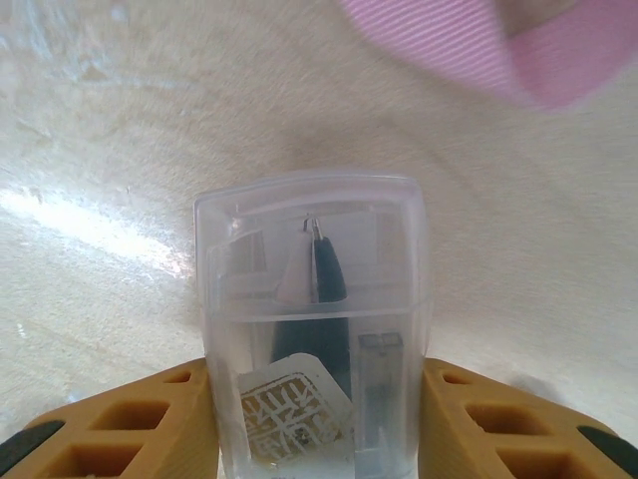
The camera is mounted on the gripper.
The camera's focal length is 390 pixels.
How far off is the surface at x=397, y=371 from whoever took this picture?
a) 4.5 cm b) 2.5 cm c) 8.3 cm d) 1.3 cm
c) 8.3 cm
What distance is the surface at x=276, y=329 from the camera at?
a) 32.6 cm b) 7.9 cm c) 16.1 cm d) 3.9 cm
b) 7.9 cm
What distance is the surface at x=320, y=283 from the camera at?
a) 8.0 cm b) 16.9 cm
a) 8.0 cm
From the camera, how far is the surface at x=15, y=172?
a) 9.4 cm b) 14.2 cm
a) 9.4 cm
